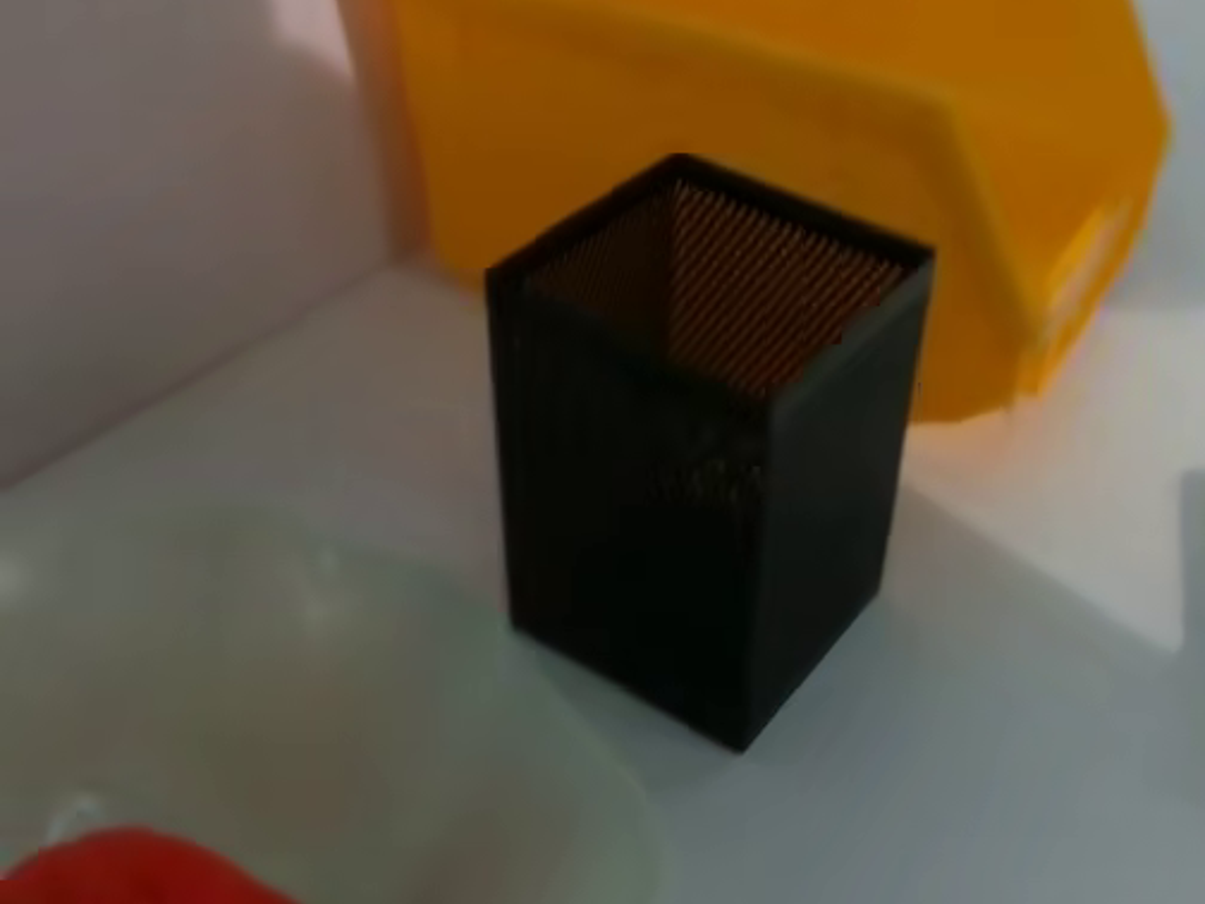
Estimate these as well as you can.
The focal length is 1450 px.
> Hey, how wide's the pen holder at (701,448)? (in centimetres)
10.1 cm
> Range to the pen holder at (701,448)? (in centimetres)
29.5 cm
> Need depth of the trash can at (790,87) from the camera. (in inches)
15.0 in
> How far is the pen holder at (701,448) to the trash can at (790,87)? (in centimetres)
12.8 cm
